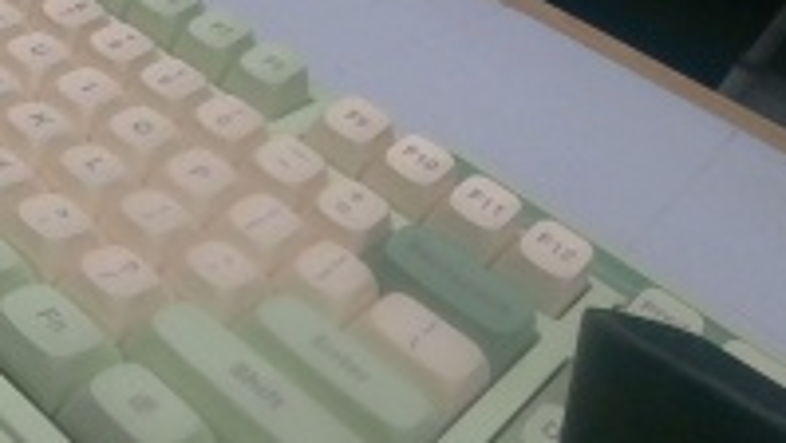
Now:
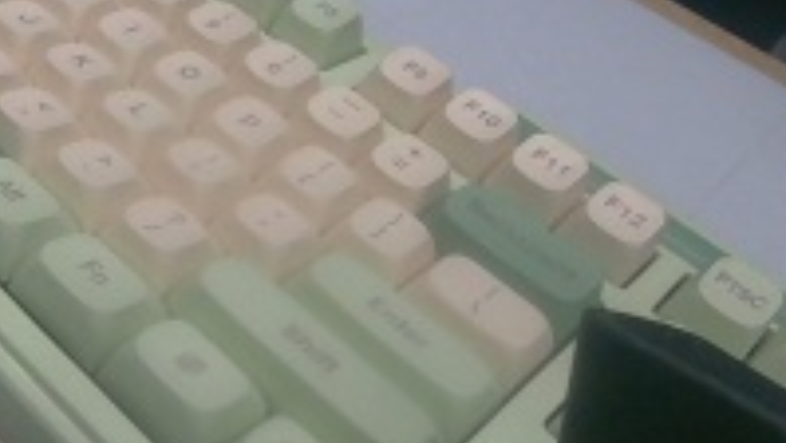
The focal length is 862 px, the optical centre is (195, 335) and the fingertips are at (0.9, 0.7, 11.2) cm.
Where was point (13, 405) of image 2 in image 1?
out of view
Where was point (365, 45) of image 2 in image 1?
[311, 95]
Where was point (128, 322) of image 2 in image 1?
[84, 366]
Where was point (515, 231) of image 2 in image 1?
[452, 268]
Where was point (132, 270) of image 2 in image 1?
[88, 317]
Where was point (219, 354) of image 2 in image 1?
[170, 393]
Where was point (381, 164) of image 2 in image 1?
[325, 209]
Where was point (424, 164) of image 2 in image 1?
[366, 207]
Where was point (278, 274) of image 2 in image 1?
[226, 317]
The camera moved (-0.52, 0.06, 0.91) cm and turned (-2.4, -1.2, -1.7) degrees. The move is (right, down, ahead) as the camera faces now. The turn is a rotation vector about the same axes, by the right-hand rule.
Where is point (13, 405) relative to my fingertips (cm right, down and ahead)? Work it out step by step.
In image 1: out of view, so can't triangulate
Depth by eye ≈ 13.7 cm
Right of the camera = (x − centre x) × depth ÷ focal length = (13 − 195) × 13.7 ÷ 862 = -2.9 cm
Down from the camera = (y − centre y) × depth ÷ focal length = (405 − 335) × 13.7 ÷ 862 = 1.1 cm
Offset = (right, down, depth) − fingertips = (-2.9, 1.1, 13.7) − (0.9, 0.7, 11.2) = (-3.8, 0.4, 2.5) cm
If I closed now, would that point be between the fingertips? no
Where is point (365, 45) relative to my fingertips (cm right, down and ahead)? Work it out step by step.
In image 1: (311, 95)
Lens distortion: small
Corrected for the turn = (311, 95) rotated by (2.4, 1.2, 1.7) degrees = (339, 59)
Shift in x = 339 − 365 = -26 px
Pixels from centre = 339 − 195 = 144 px
Depth = (focal length × move right − pixels from centre × move ahead) ÷ shift = (862 × (-0.52) − 144 × 0.91) ÷ (-26) = (-448.24 − 131.04) ÷ (-26) = -579.28 ÷ (-26) = 22.3 cm
Right of the camera = (x − centre x) × depth ÷ focal length = (365 − 195) × 22.3 ÷ 862 = 4.4 cm
Down from the camera = (y − centre y) × depth ÷ focal length = (45 − 335) × 22.3 ÷ 862 = -7.5 cm
Offset = (right, down, depth) − fingertips = (4.4, -7.5, 22.3) − (0.9, 0.7, 11.2) = (3.5, -8.2, 11.1) cm
If I closed now, would that point be between the fingertips? no
